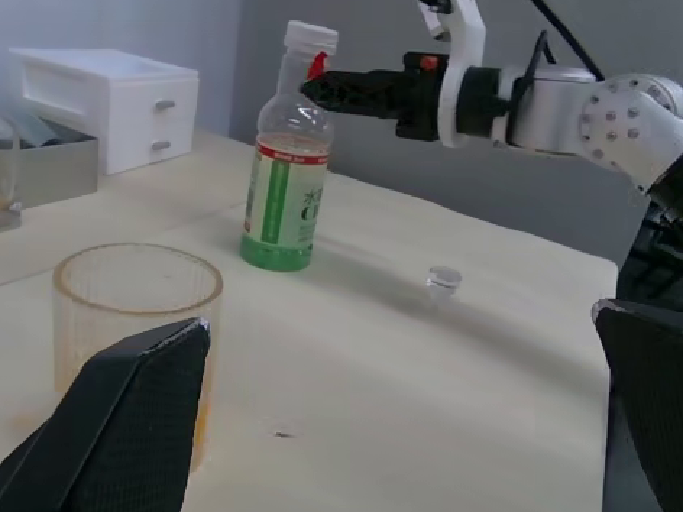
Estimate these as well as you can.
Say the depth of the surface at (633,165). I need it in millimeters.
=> 353 mm
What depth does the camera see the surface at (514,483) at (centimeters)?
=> 30.2 cm
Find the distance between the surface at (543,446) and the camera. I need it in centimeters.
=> 33.4 cm
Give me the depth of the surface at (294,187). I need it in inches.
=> 18.4 in
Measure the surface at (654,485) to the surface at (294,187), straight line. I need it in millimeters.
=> 406 mm
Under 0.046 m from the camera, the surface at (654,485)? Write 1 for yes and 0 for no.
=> 0
